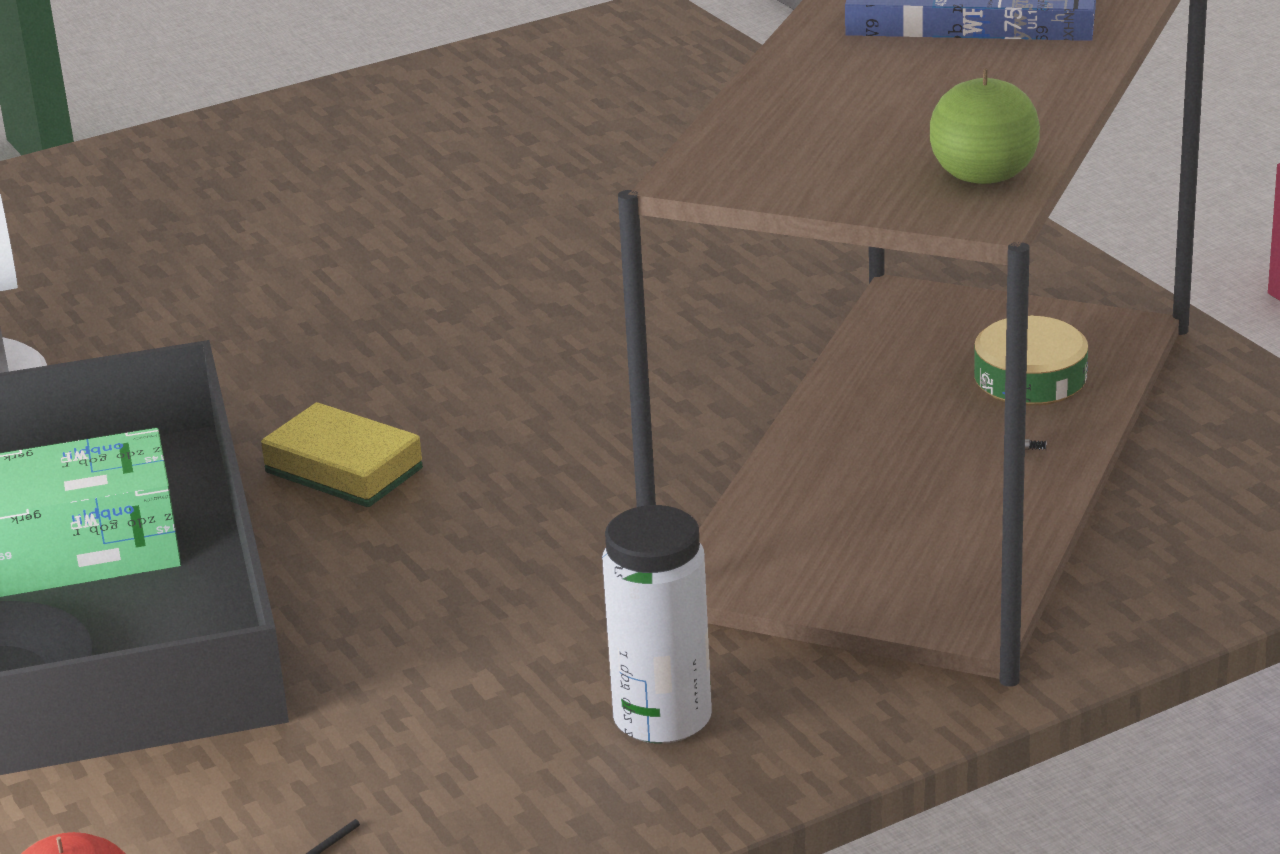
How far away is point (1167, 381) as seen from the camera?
2.140 metres

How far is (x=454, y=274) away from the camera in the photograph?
2.353 meters

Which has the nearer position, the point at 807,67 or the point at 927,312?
the point at 807,67

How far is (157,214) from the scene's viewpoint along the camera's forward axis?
8.141 feet

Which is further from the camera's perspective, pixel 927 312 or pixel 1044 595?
pixel 927 312

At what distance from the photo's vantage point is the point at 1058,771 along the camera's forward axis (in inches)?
121.60

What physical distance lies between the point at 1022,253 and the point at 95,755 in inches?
26.51

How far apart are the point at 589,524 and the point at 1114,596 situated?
14.90 inches

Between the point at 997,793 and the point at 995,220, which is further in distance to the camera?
the point at 997,793

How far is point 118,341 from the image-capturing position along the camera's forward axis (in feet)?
7.484

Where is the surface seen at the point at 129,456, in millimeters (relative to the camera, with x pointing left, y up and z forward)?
(360, -21, 1968)

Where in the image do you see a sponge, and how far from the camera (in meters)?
[342, 454], 2.052 meters

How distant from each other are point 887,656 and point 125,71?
10.976 feet

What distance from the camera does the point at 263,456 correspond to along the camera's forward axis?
2084 millimetres

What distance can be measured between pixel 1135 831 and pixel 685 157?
4.729ft

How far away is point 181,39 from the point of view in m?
5.033

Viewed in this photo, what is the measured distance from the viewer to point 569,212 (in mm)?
2443

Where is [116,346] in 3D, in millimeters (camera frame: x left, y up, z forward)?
(427, 66, 2274)
